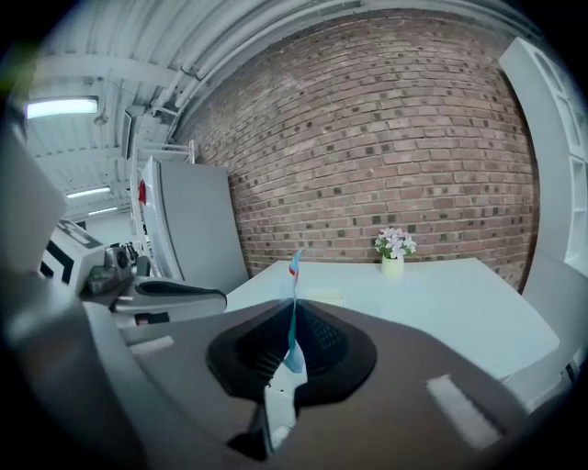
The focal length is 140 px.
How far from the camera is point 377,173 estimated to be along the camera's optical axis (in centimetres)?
58.3

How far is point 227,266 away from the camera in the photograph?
2.997ft

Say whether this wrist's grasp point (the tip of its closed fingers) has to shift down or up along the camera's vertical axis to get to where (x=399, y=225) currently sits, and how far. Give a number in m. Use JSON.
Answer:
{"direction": "up", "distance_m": 0.088}

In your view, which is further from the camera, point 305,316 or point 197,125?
point 197,125

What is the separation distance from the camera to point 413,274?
480 mm

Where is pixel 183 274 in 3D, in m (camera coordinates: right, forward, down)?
(-0.632, 0.631, 0.232)

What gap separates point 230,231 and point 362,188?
0.900 metres

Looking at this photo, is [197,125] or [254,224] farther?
[197,125]

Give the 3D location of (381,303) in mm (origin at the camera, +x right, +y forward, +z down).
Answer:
(283, 390, 236)

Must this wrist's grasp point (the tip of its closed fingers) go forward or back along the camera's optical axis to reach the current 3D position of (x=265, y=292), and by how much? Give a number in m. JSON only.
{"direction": "forward", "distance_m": 0.480}

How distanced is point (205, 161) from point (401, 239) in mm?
1655

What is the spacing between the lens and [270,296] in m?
0.546

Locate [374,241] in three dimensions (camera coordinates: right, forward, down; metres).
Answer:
(0.402, 0.663, 0.049)

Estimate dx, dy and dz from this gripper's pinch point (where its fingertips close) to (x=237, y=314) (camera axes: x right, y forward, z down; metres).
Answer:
(-0.027, -0.038, -0.006)

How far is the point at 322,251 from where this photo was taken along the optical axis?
0.809 meters

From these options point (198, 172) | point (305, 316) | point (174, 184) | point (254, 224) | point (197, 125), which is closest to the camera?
point (305, 316)

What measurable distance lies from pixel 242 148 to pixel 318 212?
74.8cm

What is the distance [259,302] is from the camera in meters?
0.517

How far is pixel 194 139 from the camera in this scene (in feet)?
3.873

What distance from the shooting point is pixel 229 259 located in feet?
3.058

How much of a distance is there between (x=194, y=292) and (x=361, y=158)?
767 millimetres

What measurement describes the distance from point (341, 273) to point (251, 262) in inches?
30.24

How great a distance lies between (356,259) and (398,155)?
1.875 feet

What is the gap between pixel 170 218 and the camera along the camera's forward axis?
23.27 inches

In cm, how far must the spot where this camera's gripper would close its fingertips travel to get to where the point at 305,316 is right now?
2.4

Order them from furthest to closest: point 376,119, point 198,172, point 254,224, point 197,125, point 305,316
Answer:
1. point 197,125
2. point 254,224
3. point 198,172
4. point 376,119
5. point 305,316

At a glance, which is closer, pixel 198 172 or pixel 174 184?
pixel 174 184
